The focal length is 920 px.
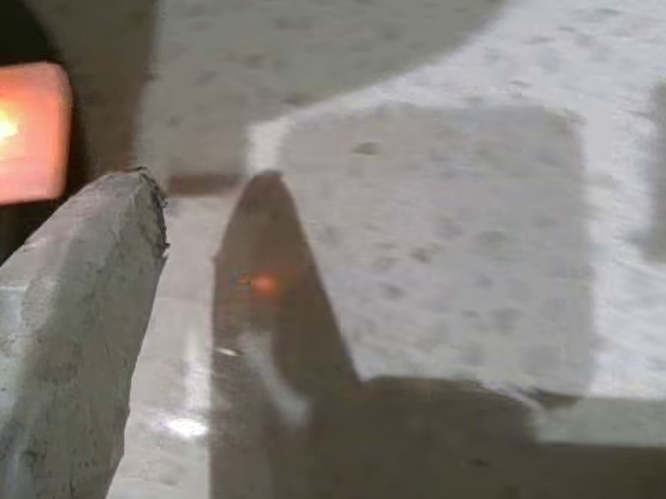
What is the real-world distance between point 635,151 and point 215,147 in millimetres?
67

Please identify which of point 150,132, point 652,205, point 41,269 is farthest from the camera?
point 150,132

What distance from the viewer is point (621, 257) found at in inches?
4.95

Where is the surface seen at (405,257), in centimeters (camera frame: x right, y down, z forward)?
(1.1, 0.1, 13.7)

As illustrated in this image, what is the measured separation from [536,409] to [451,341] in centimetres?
1.6

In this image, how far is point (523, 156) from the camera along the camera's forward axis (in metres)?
0.135

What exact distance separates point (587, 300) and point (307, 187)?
0.155ft

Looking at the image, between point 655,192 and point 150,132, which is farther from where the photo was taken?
point 150,132

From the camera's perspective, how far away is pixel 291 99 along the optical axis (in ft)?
0.495

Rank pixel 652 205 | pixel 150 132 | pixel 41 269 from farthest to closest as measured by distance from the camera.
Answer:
pixel 150 132, pixel 652 205, pixel 41 269

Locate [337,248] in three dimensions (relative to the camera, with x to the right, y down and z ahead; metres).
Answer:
(0.001, 0.000, 0.141)

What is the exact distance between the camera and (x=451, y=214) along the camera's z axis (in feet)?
0.447

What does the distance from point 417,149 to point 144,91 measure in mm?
51

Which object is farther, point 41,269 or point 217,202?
point 217,202

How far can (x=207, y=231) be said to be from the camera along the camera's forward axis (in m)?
0.150

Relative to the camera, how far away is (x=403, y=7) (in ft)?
0.488

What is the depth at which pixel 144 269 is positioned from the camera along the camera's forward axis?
0.391ft

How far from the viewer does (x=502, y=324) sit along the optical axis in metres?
0.130

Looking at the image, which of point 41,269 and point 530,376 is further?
point 530,376

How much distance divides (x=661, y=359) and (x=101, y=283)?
7.2 cm

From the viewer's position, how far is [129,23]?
0.167 meters

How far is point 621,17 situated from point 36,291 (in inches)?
3.58

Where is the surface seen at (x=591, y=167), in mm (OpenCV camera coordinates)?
(38, -12, 131)
